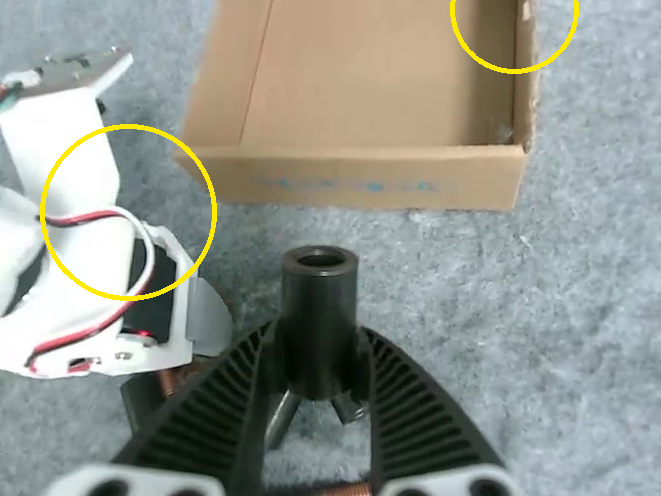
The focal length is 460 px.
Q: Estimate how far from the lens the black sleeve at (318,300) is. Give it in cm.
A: Around 11.4 centimetres.
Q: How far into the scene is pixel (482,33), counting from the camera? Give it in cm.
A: Around 25.0 centimetres.
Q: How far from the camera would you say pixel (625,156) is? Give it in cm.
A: Around 21.1 centimetres.
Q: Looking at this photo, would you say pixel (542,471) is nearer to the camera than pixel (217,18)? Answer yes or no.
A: Yes.
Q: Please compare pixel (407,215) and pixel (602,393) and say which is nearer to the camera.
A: Pixel (602,393).
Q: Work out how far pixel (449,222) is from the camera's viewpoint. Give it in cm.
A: Around 22.2 centimetres.
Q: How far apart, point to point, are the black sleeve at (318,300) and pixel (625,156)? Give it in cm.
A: Around 17.4 centimetres.
